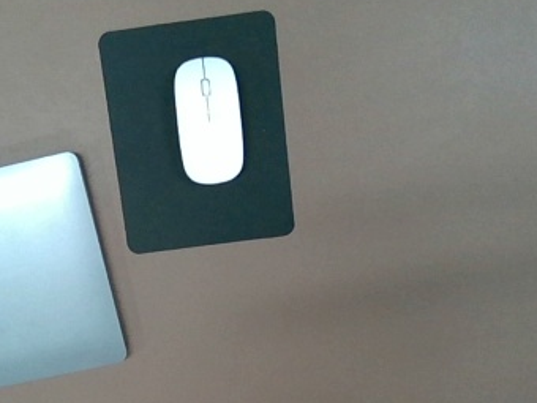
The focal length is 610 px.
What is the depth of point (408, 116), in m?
0.580
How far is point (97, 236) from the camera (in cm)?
60.1
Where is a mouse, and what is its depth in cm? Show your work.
Position in the image: (209, 116)
Opposite edges: (202, 57), (215, 184)
Apparent size = √((215 − 202)² + (184 − 57)²) = 128 px
Actual size ≈ 11.5 cm
Distance = focal length × actual size ÷ apparent size = 610 × 11.5 ÷ 128 = 54.8 cm
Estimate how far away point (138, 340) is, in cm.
62.5
